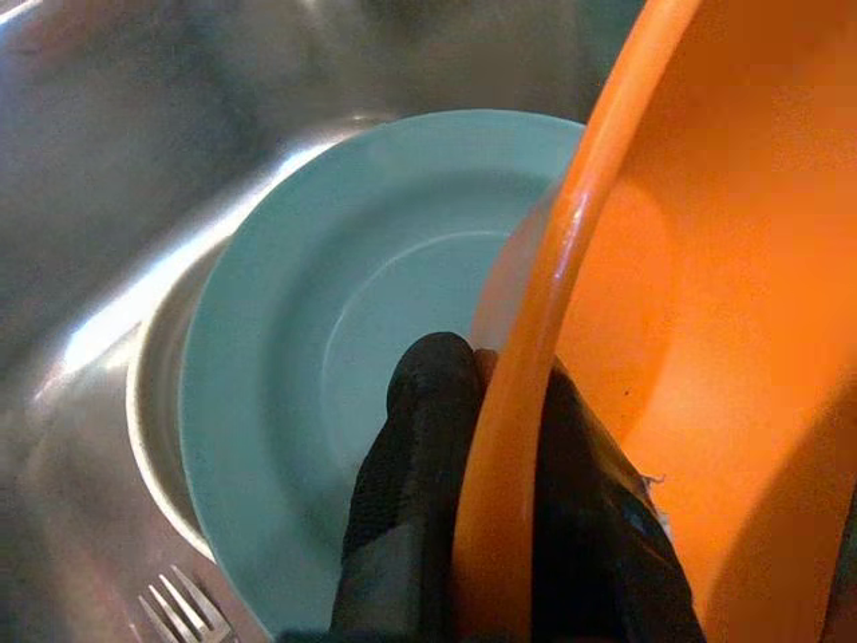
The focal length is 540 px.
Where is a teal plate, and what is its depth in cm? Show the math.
Pixel: (307, 336)
Endpoints: (214, 553), (446, 112)
Size in pixels = sqrt((446 - 214)^2 + (553 - 112)^2) = 498 px
Real size ≈ 19.5 cm
Depth = focal length * real size / size in pixels = 540 * 19.5 / 498 = 21.1 cm
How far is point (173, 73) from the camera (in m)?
0.278
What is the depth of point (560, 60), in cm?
24.3
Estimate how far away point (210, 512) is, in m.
0.166
